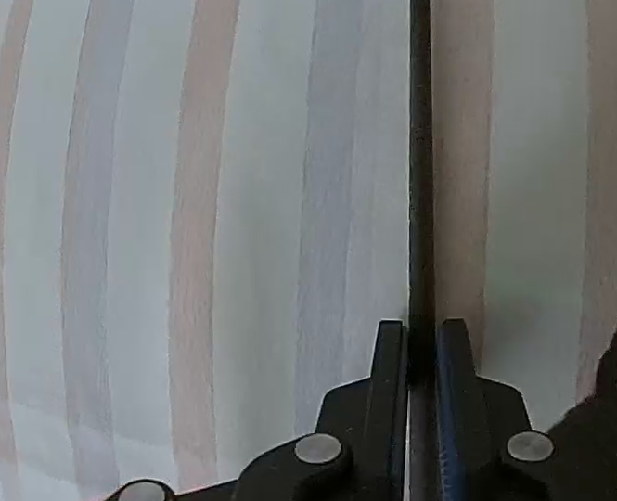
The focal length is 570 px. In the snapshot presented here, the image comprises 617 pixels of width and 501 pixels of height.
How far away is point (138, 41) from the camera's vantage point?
0.138 metres

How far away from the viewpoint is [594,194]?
4.37 inches

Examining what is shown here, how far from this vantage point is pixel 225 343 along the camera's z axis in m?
0.136

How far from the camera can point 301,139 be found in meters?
0.128

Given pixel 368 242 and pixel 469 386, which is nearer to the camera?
pixel 469 386

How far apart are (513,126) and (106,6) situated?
113 mm

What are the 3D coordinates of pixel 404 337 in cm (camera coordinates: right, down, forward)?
(1.9, 1.7, 11.0)

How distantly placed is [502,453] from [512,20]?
9.2 cm

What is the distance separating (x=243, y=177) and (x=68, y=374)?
0.256ft

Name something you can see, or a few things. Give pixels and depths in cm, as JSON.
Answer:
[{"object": "thin black chopstick", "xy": [420, 152], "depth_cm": 11.9}, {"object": "pastel-striped placemat", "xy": [91, 134], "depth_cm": 14.3}]

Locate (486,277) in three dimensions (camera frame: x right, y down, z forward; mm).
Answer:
(38, 6, 118)

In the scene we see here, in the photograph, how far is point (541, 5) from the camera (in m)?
0.111

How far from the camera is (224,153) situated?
0.133 metres

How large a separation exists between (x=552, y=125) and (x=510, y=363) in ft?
0.176

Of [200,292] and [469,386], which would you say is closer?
[469,386]

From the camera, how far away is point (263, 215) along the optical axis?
0.430 ft

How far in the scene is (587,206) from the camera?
4.39 inches
